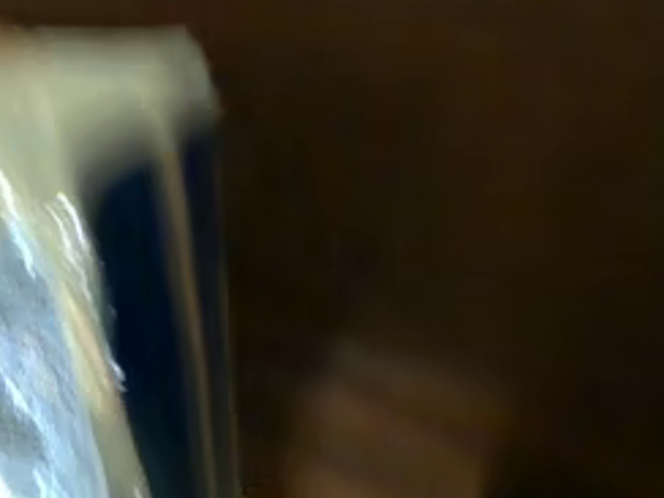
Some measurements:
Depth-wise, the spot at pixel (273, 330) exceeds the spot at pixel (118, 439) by 2 cm.
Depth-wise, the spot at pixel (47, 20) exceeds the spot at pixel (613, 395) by 3 cm.
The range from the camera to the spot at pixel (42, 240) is 9 cm.
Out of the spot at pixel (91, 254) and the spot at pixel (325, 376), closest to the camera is the spot at pixel (91, 254).
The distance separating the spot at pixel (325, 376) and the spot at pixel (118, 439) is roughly 3 cm.
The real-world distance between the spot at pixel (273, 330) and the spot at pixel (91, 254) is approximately 3 cm.
